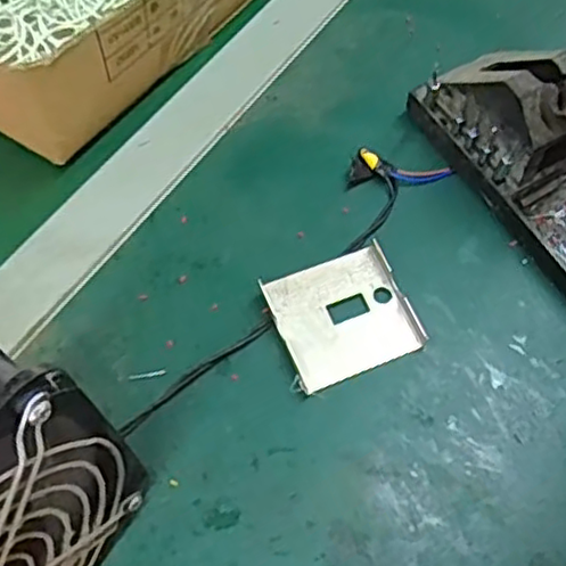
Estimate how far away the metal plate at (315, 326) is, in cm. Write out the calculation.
Edges: (283, 343), (403, 294)
Real size ≈ 6.8 cm
Apparent size = √((403 − 283)² + (343 − 294)²) = 130 px
Focal length ≈ 730 px
Distance from the camera = focal length × real size ÷ apparent size = 730 × 6.8 ÷ 130 = 38.2 cm
